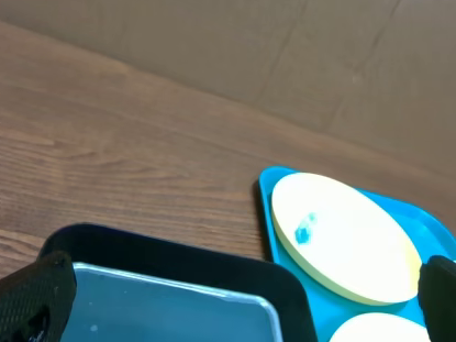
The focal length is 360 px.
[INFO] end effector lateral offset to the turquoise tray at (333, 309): right: 0.077 meters
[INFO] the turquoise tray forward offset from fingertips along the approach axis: 0.153 meters
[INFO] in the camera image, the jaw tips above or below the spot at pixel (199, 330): above
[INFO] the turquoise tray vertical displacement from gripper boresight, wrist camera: down: 0.203 meters
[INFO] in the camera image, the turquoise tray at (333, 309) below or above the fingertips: below
